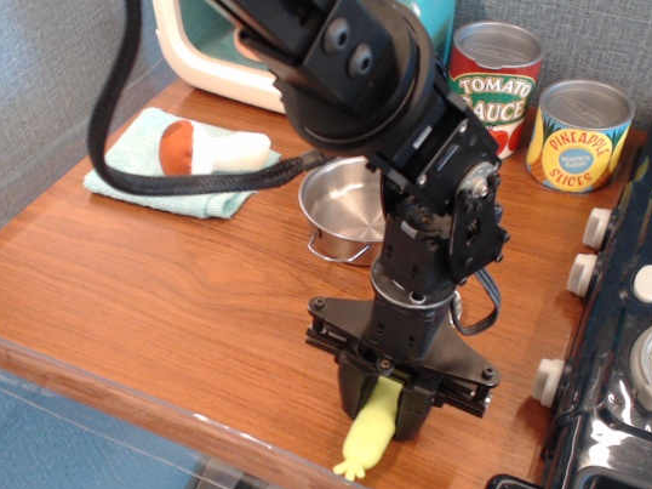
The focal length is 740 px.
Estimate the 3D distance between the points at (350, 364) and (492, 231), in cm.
10.8
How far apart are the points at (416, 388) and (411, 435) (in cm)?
3.9
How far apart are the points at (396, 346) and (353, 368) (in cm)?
3.2
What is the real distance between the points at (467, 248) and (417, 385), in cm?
9.2
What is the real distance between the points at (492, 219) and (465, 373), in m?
0.088
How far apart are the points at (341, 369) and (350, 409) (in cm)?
3.1
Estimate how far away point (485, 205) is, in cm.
28.6
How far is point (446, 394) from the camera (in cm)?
36.7
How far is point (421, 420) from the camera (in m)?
0.375
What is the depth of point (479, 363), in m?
0.357
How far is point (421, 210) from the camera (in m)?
0.309
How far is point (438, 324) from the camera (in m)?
0.358
